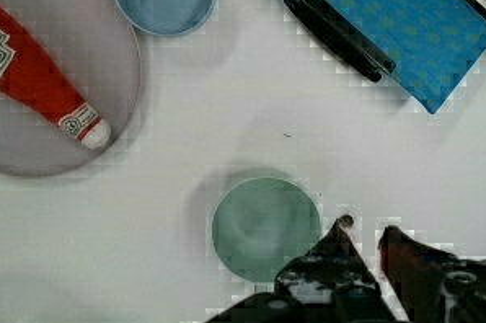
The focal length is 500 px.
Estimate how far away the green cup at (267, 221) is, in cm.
44.3
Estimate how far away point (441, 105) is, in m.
0.459
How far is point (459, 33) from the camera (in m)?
0.440
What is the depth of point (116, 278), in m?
0.443
